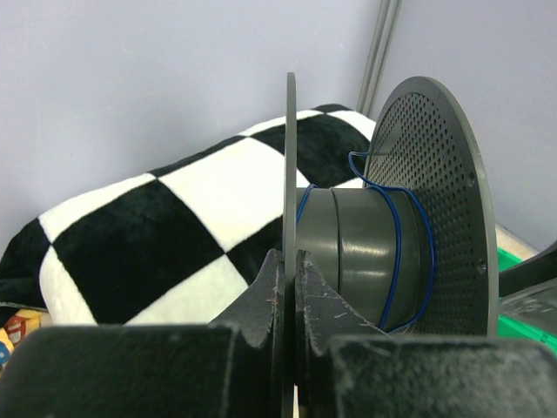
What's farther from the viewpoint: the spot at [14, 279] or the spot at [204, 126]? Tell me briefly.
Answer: The spot at [204, 126].
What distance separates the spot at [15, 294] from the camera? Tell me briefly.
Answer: It's 0.521 m away.
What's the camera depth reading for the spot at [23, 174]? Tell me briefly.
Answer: The camera is 0.509 m from the spot at [23, 174].
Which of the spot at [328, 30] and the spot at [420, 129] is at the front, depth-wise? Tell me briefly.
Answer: The spot at [420, 129] is nearer the lens.
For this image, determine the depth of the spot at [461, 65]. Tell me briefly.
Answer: Its depth is about 0.721 m.
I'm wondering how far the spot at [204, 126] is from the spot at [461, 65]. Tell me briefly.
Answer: 0.512 m
